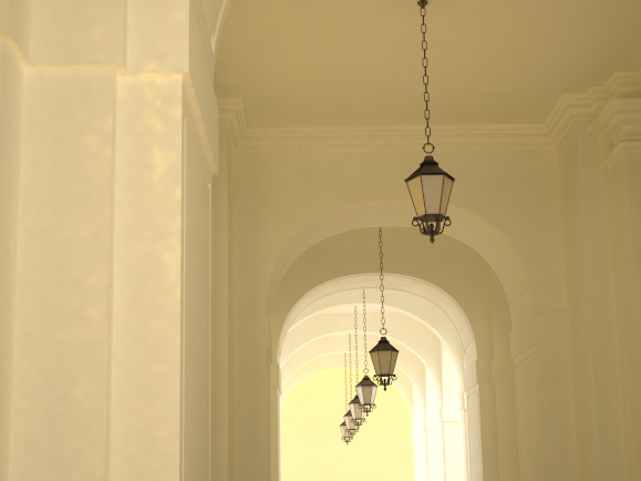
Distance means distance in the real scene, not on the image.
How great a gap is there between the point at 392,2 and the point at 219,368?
15.4ft

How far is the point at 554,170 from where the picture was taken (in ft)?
44.3

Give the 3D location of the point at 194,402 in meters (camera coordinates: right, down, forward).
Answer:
(-0.62, 0.80, 4.73)

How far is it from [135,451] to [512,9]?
758 centimetres

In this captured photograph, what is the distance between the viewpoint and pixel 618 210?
39.1 ft

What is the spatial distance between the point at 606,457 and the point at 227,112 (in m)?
6.33

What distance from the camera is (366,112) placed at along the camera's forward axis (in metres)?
13.0

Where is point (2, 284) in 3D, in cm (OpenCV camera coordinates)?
(-132, 18, 405)

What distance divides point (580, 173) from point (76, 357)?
372 inches

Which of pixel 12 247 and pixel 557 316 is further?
pixel 557 316

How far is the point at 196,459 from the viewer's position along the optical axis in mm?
4756

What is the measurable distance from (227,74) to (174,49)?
7263 millimetres

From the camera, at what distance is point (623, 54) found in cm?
1144

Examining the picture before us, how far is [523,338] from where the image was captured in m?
13.4

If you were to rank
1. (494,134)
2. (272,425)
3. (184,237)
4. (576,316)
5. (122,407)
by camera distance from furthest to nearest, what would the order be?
(272,425) > (494,134) > (576,316) > (184,237) > (122,407)

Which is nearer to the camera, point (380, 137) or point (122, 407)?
point (122, 407)

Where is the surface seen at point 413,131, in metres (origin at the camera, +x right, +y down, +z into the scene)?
(1.27, -1.48, 13.44)

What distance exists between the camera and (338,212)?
1356cm

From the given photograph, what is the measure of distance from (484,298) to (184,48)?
13.6 meters

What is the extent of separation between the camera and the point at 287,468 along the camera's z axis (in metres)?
38.3

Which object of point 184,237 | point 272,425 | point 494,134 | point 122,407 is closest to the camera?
point 122,407

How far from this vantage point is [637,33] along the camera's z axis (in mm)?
10941

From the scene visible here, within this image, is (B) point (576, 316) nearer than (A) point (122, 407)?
No
